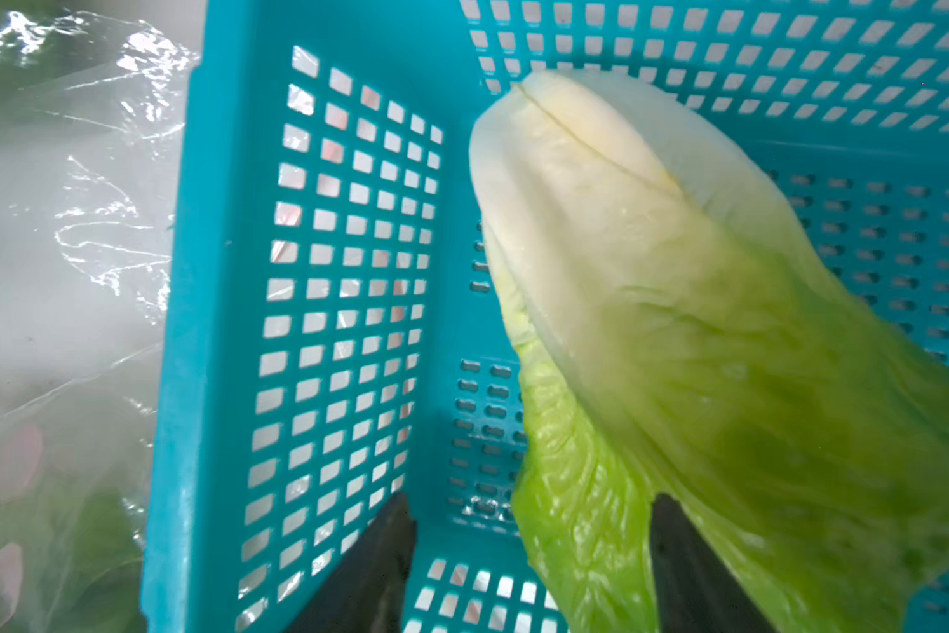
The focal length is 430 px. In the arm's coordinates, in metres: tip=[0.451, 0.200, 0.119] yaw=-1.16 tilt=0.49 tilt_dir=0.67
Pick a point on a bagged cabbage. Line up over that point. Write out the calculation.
Bagged cabbage: at (629, 271)
Where the gripper would land: (545, 449)
Offset right in the image ≈ 0.024 m
Offset up in the image ≈ 0.052 m
Image right, in the arm's axes = (cos(yaw), sin(yaw)) = (cos(-1.16), sin(-1.16)) = (0.399, -0.917)
Image up, in the arm's axes = (-sin(yaw), cos(yaw)) = (0.917, 0.399)
Move = offset right × image right + offset up × image up = 0.024 × (0.399, -0.917) + 0.052 × (0.917, 0.399) = (0.057, -0.001) m
Target = tip + move = (0.451, 0.200) + (0.057, -0.001) = (0.508, 0.199) m
Length of the move = √(0.057² + (-0.001)²) = 0.057 m
Already lined up (within 0.02 m)? 0.057 ≥ 0.02, so no
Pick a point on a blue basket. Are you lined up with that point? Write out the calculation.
Blue basket: at (900, 44)
Where the gripper would land: (545, 449)
Offset right in the image ≈ 0.107 m
Offset up in the image ≈ 0.119 m
Image right, in the arm's axes = (cos(yaw), sin(yaw)) = (cos(-1.16), sin(-1.16)) = (0.399, -0.917)
Image up, in the arm's axes = (-sin(yaw), cos(yaw)) = (0.917, 0.399)
Move = offset right × image right + offset up × image up = 0.107 × (0.399, -0.917) + 0.119 × (0.917, 0.399) = (0.152, -0.051) m
Target = tip + move = (0.451, 0.200) + (0.152, -0.051) = (0.603, 0.149) m
Length of the move = √(0.152² + (-0.051)²) = 0.160 m
Lined up (within 0.02 m)? 0.160 ≥ 0.02, so no
